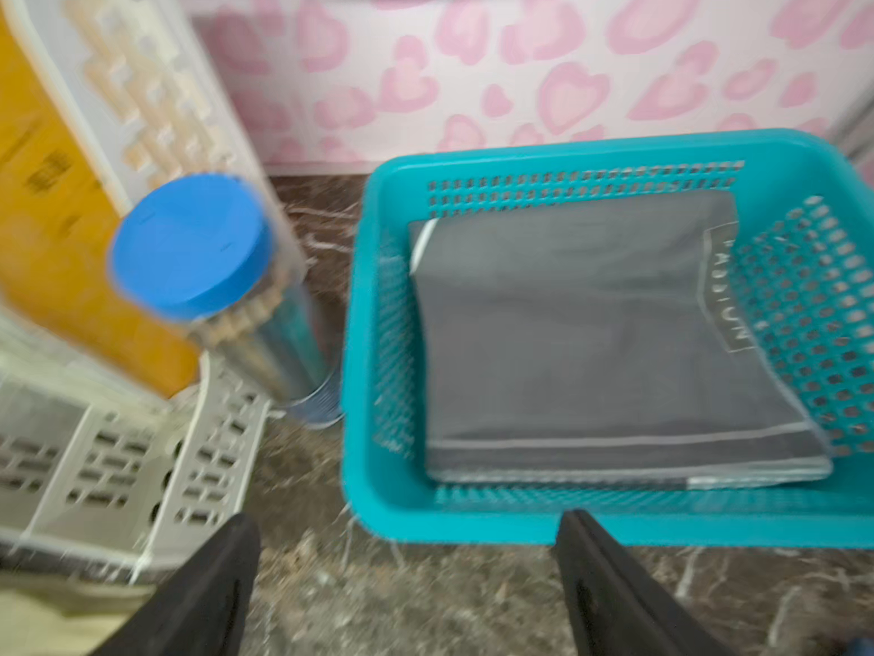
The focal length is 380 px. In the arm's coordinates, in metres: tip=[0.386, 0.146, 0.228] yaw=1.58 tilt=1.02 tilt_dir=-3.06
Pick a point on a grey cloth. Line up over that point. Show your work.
Grey cloth: at (599, 376)
Spot straight below the gripper: (434, 557)
Error right in the picture ≈ 0.128 m
Error up in the picture ≈ 0.110 m
Picture right, in the arm's axes = (cos(yaw), sin(yaw)) = (cos(1.58), sin(1.58)) = (-0.009, 1.000)
Picture up, in the arm's axes = (-sin(yaw), cos(yaw)) = (-1.000, -0.009)
Move = error right × picture right + error up × picture up = 0.128 × (-0.009, 1.000) + 0.110 × (-1.000, -0.009) = (-0.111, 0.127) m
Target = tip + move = (0.386, 0.146) + (-0.111, 0.127) = (0.275, 0.273) m
Length of the move = √((-0.111)² + 0.127²) = 0.169 m
Lined up to begin with (within 0.02 m)? 0.169 ≥ 0.02, so no
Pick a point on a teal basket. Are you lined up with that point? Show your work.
Teal basket: at (835, 282)
Spot straight below the gripper: (434, 557)
Error right in the picture ≈ 0.290 m
Error up in the picture ≈ 0.157 m
Picture right, in the arm's axes = (cos(yaw), sin(yaw)) = (cos(1.58), sin(1.58)) = (-0.009, 1.000)
Picture up, in the arm's axes = (-sin(yaw), cos(yaw)) = (-1.000, -0.009)
Move = error right × picture right + error up × picture up = 0.290 × (-0.009, 1.000) + 0.157 × (-1.000, -0.009) = (-0.160, 0.289) m
Target = tip + move = (0.386, 0.146) + (-0.160, 0.289) = (0.226, 0.435) m
Length of the move = √((-0.160)² + 0.289²) = 0.330 m
Lined up (within 0.02 m)? 0.330 ≥ 0.02, so no
